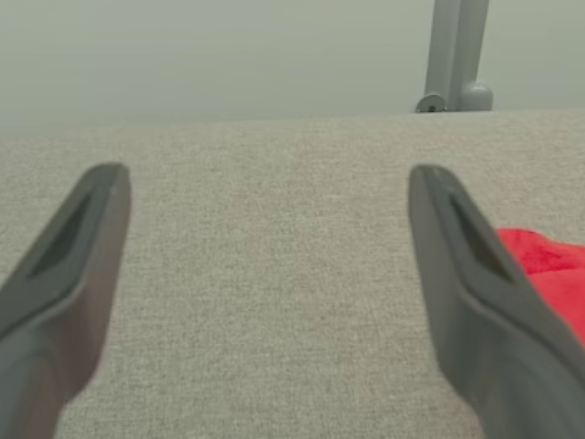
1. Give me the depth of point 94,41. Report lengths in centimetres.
75.0
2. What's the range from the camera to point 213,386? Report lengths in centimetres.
29.8
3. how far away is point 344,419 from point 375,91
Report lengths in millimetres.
592
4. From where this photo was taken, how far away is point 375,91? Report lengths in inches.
32.6
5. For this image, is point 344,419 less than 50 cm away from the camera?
Yes
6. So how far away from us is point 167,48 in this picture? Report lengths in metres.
0.765
